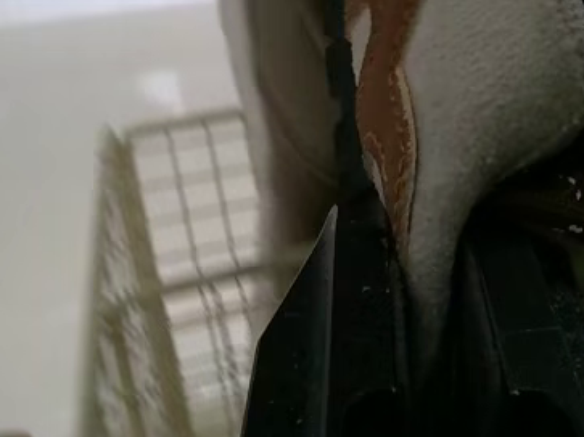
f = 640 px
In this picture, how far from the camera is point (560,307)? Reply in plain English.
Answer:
Measured from the camera, point (560,307) is 6.5 cm away.
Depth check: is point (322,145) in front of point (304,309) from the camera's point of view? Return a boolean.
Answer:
False
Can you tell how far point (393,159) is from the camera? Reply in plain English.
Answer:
The camera is separated from point (393,159) by 7.4 cm.
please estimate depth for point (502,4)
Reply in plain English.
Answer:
From the lens, point (502,4) is about 6.4 cm away.
